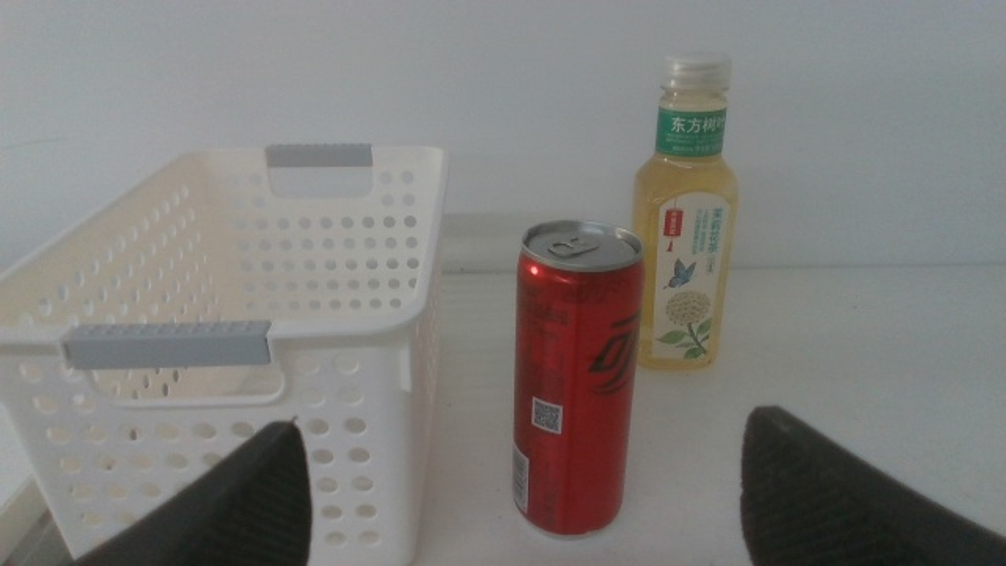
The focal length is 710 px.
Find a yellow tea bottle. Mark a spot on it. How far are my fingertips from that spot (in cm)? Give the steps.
Where the fingertips would meet: at (533, 458), depth ≈ 11.9 cm
Yellow tea bottle: at (689, 220), depth ≈ 43.1 cm
Forward = object depth - fingertip depth = 43.1 - 11.9 = 31.2 cm
Right of the fingertips ≈ 10.4 cm
Down from the fingertips ≈ -6.9 cm
Straight-line distance = √(forward² + right² + down²) = √(31.2² + 10.4² + (-6.9)²) = 33.6 cm
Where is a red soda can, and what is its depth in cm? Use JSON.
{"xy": [574, 378], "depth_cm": 30.5}
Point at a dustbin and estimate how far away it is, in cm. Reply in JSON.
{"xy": [354, 269], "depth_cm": 52.6}
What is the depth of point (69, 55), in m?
0.557
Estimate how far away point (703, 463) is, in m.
0.411
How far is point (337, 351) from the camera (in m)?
0.257
